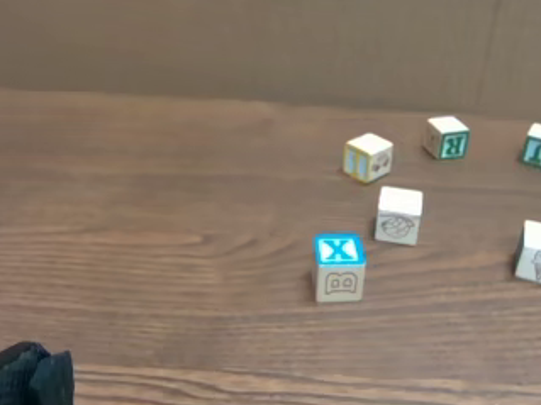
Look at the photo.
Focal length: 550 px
In camera coordinates, the spot at (x=190, y=288) has a depth of 361 millimeters.
Seen from the camera, the spot at (x=445, y=327) lies at a depth of 329 millimeters.
The estimated depth of the spot at (x=514, y=43) from the camera is 554 millimeters.
The estimated depth of the spot at (x=511, y=58) from the camera is 564 millimeters.
The spot at (x=182, y=370) appears at a camera distance of 306 millimeters.
The spot at (x=63, y=187) is at a depth of 465 millimeters.
The 3D distance between the spot at (x=511, y=58) and the spot at (x=63, y=187) comes to 459 millimeters.
Seen from the camera, the spot at (x=384, y=183) lies at a depth of 468 millimeters.
